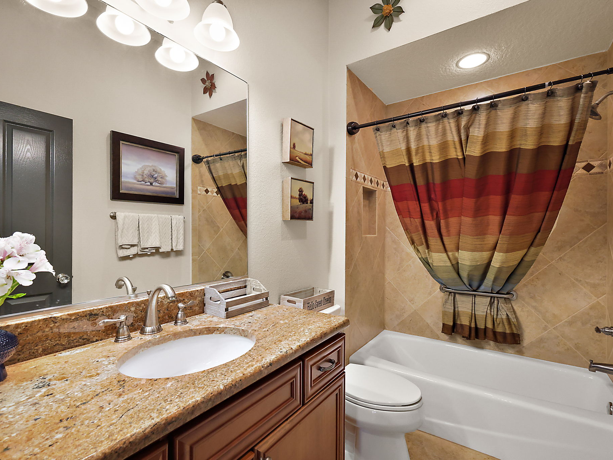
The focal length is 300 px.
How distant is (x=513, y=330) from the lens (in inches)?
81.4

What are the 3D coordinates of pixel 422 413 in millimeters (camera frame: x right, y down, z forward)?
(557, 880, 1458)

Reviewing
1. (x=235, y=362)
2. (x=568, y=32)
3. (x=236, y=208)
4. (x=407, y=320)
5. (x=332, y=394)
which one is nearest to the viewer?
(x=235, y=362)

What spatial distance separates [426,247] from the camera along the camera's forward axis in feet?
6.69

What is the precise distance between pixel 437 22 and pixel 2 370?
2.31 meters

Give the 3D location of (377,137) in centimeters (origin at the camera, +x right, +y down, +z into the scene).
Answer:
(48, -62, 205)

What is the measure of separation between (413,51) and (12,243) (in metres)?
2.14

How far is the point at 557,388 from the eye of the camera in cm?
191

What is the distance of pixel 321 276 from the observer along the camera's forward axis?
2032 millimetres

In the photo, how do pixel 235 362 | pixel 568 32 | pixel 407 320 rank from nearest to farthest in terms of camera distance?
pixel 235 362
pixel 568 32
pixel 407 320

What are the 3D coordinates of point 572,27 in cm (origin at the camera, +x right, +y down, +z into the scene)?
(147, -112, 169)

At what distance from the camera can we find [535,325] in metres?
2.13

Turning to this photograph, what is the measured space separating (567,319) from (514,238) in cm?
80

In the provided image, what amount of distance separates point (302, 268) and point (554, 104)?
162 cm

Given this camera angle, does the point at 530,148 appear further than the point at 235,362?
Yes

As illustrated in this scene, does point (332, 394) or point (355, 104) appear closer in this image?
point (332, 394)

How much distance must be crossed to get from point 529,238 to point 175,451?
77.2 inches

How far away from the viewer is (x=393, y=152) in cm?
203

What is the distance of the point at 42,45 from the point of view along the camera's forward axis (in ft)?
2.80

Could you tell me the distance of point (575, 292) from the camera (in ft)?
6.60

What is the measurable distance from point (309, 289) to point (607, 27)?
87.6 inches

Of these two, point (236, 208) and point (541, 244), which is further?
point (541, 244)

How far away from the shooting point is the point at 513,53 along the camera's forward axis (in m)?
1.94
